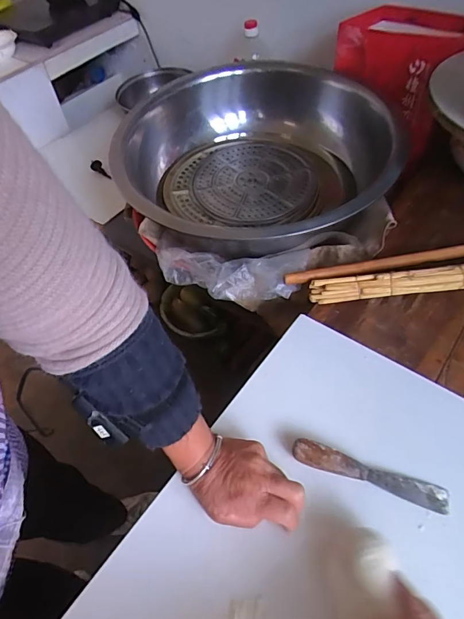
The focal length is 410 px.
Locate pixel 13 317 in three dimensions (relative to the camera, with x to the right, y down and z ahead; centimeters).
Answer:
(-13.7, 0.5, 25.6)

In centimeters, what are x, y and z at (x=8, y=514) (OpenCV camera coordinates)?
(-21.3, 19.5, 39.1)

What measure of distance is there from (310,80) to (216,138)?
0.247 metres

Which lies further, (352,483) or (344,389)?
(344,389)

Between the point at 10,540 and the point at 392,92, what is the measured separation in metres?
0.959

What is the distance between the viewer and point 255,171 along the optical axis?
91.2 cm

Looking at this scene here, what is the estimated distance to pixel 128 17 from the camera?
135.6 centimetres

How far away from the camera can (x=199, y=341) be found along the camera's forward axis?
1.376m

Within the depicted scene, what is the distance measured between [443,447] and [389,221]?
367 mm

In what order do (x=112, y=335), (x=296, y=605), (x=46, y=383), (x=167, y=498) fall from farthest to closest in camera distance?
(x=46, y=383) → (x=167, y=498) → (x=296, y=605) → (x=112, y=335)

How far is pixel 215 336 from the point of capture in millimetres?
1359

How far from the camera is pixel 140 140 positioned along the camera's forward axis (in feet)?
2.508

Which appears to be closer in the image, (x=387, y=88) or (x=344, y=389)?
(x=344, y=389)

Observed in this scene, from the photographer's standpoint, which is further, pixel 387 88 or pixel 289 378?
pixel 387 88

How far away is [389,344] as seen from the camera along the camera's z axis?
1.892 feet

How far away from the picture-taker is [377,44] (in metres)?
0.784

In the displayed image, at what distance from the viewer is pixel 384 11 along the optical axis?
88.5 centimetres

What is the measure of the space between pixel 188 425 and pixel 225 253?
40.8 centimetres

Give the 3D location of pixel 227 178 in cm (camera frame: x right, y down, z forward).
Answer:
(-1.1, -28.8, 90.2)

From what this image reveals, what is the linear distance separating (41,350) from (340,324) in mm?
425

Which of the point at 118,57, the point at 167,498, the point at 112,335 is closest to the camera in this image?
the point at 112,335

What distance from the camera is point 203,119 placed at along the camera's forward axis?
0.930 meters

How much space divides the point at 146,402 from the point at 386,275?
412 millimetres
